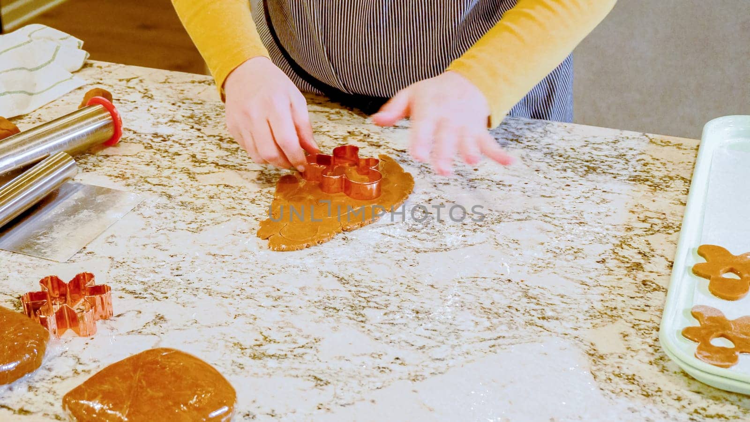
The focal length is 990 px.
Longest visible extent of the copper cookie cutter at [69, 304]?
8.0 cm
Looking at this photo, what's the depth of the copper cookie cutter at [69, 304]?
91.6 cm
